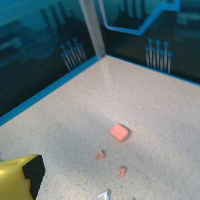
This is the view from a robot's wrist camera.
What's the camera depth reading for the closed salmon case @ (119,131)?
19.7 in.
